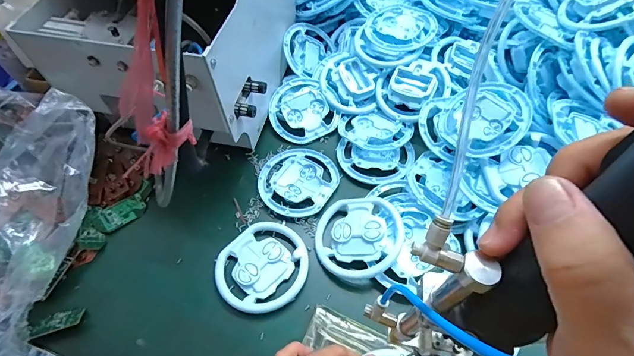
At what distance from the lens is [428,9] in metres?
0.552

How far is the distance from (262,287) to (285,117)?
0.816 ft

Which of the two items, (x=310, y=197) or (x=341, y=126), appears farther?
(x=341, y=126)

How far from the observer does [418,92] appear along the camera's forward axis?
505mm

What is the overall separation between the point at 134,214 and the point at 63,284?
10.4 centimetres

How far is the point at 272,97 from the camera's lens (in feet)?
1.788

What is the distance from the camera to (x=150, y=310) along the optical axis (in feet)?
1.330

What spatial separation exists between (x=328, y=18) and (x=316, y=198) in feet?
1.118

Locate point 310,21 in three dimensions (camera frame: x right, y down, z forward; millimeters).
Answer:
(-11, -270, 618)

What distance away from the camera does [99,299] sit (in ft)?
1.360

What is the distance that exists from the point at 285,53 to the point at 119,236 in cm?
34.3

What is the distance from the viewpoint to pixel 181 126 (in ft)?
0.816

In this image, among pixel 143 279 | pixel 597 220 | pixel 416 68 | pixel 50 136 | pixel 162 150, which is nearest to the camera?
pixel 597 220

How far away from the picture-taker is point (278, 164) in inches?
19.67

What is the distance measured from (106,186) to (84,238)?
0.072m

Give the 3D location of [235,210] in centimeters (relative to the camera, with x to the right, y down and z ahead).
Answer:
(-10.4, 4.1, 46.5)

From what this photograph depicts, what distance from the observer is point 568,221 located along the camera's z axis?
103 millimetres

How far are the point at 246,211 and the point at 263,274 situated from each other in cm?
9.0

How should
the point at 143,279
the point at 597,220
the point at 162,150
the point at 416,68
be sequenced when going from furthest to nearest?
the point at 416,68 > the point at 143,279 > the point at 162,150 > the point at 597,220

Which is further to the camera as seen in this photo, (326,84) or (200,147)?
(326,84)

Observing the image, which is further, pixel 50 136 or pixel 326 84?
pixel 326 84

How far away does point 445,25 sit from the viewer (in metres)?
0.574

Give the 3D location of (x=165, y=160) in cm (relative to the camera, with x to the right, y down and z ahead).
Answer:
(-10.9, -1.3, 26.2)
